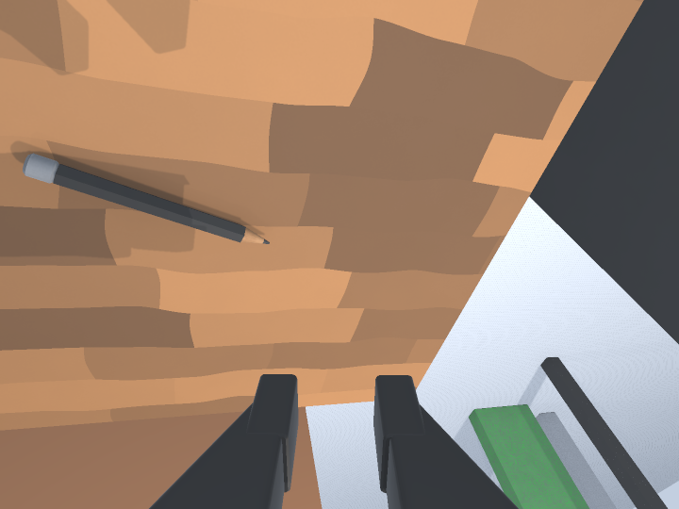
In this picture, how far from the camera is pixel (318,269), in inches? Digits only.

8.0

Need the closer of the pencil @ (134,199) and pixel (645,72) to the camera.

pencil @ (134,199)

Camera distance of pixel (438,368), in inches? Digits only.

67.3

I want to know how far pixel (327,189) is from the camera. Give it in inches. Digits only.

6.9

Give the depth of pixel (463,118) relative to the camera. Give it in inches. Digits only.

6.5

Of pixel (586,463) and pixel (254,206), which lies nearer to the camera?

pixel (254,206)

